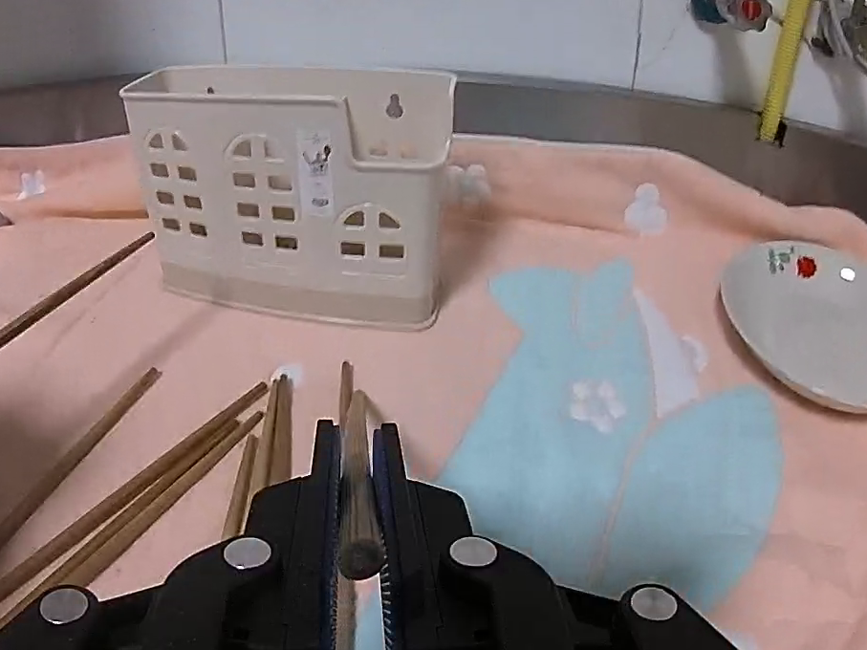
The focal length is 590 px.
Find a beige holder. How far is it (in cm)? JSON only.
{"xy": [289, 188], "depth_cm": 31.9}
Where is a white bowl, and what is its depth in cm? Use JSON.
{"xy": [840, 335], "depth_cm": 30.9}
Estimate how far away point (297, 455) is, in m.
0.282
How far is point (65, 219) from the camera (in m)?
0.486
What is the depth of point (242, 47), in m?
0.448
